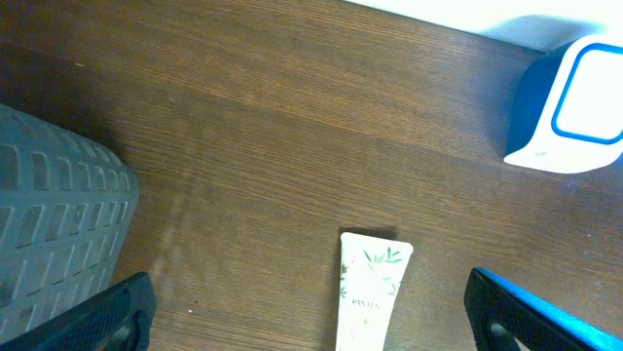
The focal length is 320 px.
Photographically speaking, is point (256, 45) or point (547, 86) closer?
point (547, 86)

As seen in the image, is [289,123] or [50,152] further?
[289,123]

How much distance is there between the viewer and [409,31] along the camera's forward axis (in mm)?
375

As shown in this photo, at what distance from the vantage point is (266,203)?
359 mm

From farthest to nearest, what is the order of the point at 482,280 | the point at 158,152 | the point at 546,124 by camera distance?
the point at 158,152
the point at 546,124
the point at 482,280

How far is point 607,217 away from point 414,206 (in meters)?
0.231

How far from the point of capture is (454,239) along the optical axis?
362 millimetres

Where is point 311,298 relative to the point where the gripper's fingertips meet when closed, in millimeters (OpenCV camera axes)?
(0, 103, 259)

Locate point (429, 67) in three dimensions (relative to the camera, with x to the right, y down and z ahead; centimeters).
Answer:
(13.8, -12.8, 37.3)

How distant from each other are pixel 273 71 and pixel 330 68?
0.220 feet

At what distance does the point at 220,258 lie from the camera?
0.354 m

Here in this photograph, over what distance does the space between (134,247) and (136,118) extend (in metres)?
0.146

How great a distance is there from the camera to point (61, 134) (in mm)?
234

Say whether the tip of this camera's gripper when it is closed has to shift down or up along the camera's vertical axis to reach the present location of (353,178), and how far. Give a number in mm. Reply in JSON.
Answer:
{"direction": "up", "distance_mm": 31}

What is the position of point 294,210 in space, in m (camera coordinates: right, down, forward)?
(-0.021, 0.038, 0.360)

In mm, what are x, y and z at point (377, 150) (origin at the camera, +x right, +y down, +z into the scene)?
(74, -30, 366)

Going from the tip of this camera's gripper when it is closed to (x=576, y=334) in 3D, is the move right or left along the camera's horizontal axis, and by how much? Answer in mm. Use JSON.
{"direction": "right", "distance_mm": 53}

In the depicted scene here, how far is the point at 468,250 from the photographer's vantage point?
1.187ft

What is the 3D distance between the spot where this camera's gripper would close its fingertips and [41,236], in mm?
202

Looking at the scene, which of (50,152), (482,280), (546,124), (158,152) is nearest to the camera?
(482,280)

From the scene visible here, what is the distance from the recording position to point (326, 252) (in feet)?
1.173

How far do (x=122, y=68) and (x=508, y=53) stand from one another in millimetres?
458

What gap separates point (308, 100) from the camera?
0.367 meters

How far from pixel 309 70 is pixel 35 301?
319mm

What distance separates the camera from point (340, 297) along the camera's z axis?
35.4 cm

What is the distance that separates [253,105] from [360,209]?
0.171 meters
